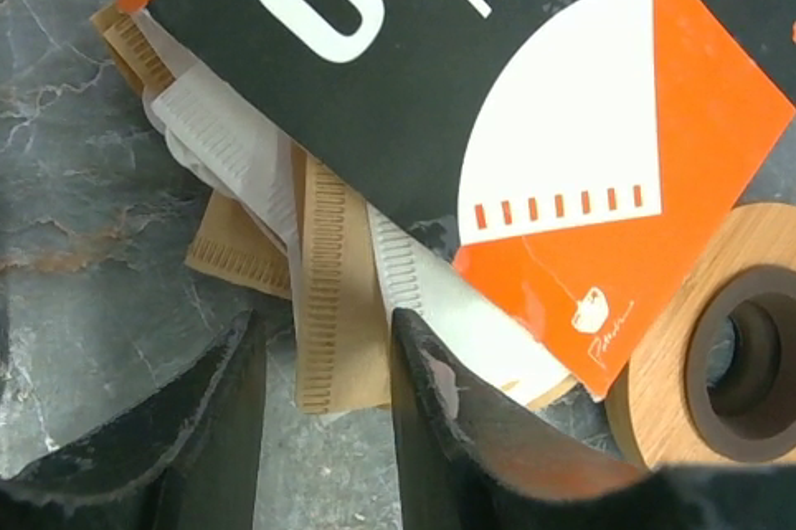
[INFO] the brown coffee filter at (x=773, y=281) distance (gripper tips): 149 mm.
